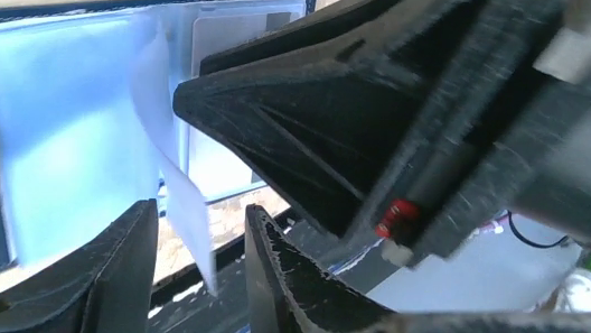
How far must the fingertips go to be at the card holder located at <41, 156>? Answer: Around 7.0 cm to the card holder located at <41, 156>.
